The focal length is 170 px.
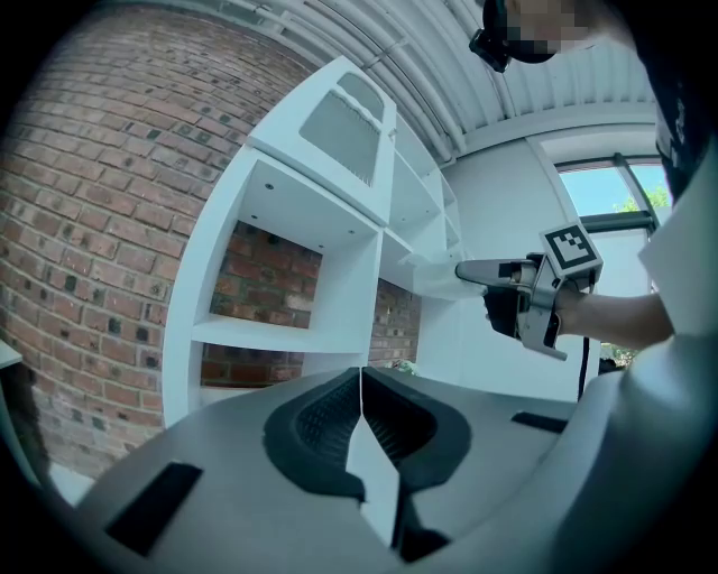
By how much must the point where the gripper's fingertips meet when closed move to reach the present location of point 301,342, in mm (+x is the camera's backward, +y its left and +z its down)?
(-109, 86, 23)

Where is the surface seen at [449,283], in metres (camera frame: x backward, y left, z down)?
(-0.234, -0.134, -0.005)

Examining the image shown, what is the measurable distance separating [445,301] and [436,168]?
0.71 meters

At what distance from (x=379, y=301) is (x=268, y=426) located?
0.79m

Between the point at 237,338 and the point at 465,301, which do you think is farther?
the point at 465,301

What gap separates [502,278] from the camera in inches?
6.80

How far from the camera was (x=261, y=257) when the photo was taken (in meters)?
0.46

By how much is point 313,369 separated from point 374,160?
523 mm

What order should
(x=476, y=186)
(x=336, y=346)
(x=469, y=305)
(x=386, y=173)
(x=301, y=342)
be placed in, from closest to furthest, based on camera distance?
(x=301, y=342)
(x=336, y=346)
(x=386, y=173)
(x=469, y=305)
(x=476, y=186)

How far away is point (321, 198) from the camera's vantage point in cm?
26.2

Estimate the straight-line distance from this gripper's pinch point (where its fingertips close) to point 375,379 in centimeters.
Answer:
2.1

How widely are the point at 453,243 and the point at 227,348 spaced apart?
1112 millimetres

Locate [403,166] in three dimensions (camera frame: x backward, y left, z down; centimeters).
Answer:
(-49.2, -15.1, -40.6)

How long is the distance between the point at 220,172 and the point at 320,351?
1.884 feet

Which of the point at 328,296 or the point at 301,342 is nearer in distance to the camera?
the point at 301,342

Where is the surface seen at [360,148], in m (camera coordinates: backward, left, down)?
(-0.319, -0.005, -0.311)

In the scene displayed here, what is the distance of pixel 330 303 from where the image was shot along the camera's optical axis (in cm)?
40.1

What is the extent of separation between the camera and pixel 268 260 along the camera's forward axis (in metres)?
0.47

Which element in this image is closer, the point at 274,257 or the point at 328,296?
the point at 328,296

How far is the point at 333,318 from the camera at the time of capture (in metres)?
0.38

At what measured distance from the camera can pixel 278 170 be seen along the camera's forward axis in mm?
203

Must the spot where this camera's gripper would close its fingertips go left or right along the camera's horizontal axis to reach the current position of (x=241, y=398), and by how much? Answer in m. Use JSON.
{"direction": "left", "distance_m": 0.061}

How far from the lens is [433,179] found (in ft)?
2.43

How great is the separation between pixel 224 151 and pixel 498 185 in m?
1.63

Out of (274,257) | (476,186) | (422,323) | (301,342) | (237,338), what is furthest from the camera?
(476,186)

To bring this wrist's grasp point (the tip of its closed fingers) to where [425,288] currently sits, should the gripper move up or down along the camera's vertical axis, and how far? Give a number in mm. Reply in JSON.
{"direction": "up", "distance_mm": 50}

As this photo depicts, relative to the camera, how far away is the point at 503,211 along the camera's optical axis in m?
0.91
